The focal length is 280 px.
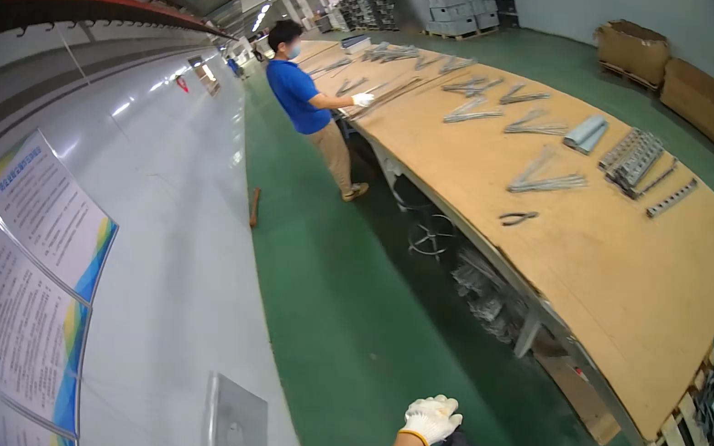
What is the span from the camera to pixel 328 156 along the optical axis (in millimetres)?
1979

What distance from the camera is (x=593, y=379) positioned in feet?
1.55

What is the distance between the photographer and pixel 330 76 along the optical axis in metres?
2.41

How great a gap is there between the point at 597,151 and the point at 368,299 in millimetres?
1468

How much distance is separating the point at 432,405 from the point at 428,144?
111.7cm

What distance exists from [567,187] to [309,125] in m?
1.49

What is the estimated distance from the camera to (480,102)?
51.46 inches

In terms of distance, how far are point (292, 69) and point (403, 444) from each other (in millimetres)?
1807

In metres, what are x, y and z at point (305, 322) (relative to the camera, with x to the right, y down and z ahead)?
(-0.334, 0.635, 1.706)

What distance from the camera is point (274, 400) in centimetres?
128.0

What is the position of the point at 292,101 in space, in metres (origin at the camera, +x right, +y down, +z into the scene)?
(-0.395, -0.740, 1.579)

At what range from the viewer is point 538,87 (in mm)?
1171

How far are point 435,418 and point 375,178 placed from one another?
6.898 feet

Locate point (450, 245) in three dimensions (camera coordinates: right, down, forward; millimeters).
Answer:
(550, 129, 1590)

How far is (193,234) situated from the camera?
148.6 cm

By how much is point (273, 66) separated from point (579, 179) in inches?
68.10

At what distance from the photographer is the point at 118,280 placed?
826mm

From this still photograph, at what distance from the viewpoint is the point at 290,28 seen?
1315mm
